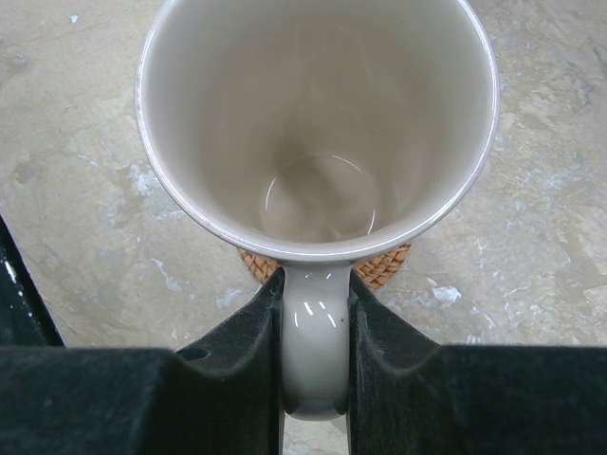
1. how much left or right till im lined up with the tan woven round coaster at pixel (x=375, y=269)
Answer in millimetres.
right: 33
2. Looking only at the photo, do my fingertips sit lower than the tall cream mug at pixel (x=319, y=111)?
yes
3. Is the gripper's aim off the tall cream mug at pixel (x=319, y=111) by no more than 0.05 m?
yes
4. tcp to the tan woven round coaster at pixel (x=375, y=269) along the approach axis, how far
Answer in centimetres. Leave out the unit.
5.0
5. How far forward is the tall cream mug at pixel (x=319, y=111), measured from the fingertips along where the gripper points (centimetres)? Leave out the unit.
6.4
